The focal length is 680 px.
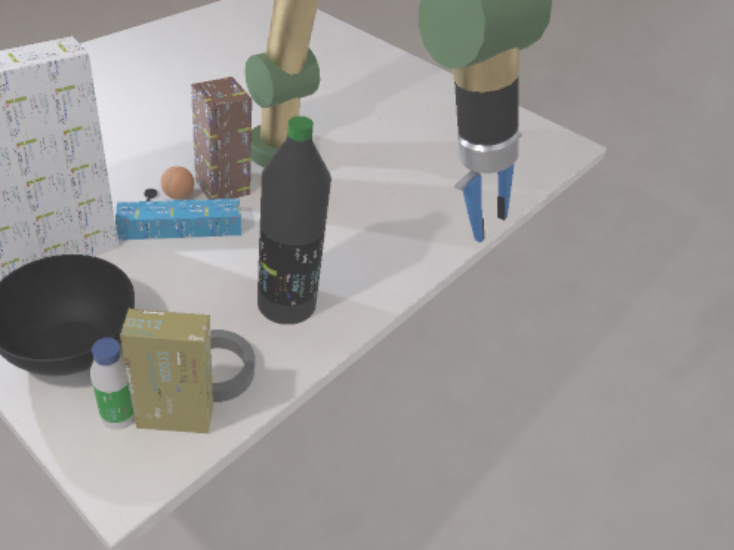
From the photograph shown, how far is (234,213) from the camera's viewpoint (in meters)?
1.071

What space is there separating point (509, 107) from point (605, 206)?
6.285 feet

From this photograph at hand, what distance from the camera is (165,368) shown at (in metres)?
0.739

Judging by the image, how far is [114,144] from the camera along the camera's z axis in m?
1.231

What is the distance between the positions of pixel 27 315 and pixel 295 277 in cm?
36.9

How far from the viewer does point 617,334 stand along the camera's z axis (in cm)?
206.0

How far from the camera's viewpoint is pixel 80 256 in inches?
35.58

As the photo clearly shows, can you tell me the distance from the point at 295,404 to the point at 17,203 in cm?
46.0

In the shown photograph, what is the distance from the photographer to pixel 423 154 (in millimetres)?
1337

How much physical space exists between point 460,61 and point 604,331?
1.558 m

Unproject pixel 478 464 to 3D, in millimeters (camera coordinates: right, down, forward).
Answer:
(267, 459, 1676)

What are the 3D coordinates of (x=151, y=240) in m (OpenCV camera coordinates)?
(-0.346, -0.056, 1.061)

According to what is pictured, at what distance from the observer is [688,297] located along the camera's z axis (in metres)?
2.221

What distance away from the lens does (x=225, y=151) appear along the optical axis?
108.3 cm

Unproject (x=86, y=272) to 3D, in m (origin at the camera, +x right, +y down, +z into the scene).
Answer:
(-0.392, -0.003, 0.919)

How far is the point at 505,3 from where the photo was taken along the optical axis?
0.648 m

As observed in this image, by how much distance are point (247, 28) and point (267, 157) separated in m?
0.588
